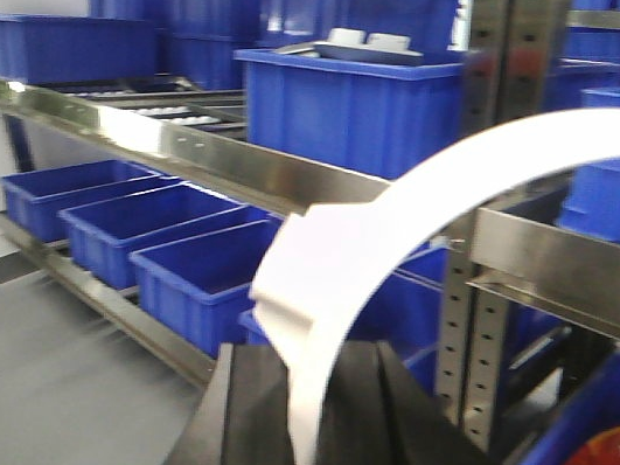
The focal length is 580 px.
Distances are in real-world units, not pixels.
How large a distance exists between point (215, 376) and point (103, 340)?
2.079 metres

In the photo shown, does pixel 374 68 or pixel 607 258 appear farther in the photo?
pixel 374 68

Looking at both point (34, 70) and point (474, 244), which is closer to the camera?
point (474, 244)

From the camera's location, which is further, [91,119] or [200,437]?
[91,119]

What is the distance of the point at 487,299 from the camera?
87.4 centimetres

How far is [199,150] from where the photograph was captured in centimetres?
103.4

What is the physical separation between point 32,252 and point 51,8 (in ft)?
2.792

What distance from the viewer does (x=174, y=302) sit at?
137.8cm

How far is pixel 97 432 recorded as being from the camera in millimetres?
1633

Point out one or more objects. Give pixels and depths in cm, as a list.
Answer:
- blocky fitting (291, 261): 10.3 cm

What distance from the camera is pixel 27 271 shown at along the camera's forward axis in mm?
2490

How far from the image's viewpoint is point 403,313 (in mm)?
1439

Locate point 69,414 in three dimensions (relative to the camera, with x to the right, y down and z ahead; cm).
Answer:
(-70.9, 53.6, 170.6)

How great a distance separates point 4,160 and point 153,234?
954 mm

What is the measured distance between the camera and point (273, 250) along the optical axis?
10.4 cm

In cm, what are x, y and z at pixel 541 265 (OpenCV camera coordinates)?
(27.1, 3.9, 68.3)

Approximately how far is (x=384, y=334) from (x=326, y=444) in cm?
139.7

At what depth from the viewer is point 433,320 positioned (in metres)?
1.374
